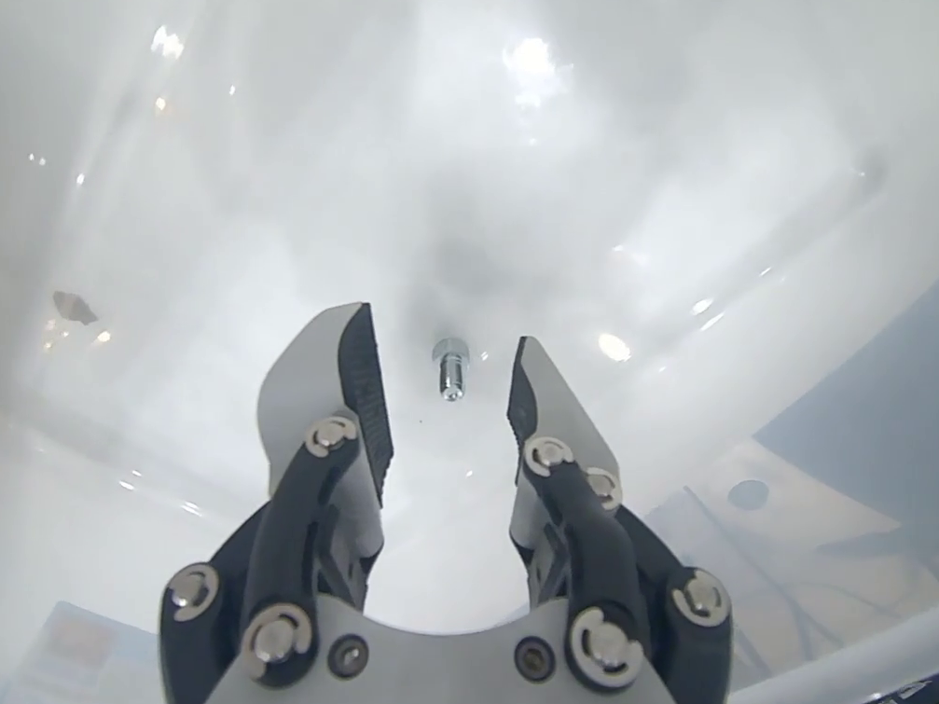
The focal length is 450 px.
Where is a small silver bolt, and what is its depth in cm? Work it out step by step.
Position in the image: (450, 372)
Opposite edges: (450, 338), (450, 401)
Size in the image = 401 - 338 = 63 px
Real size ≈ 2.2 cm
Depth = focal length × real size / size in the image = 450 × 2.2 / 63 = 15.7 cm
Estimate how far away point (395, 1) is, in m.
0.103
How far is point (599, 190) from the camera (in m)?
0.127
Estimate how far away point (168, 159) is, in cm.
12.2
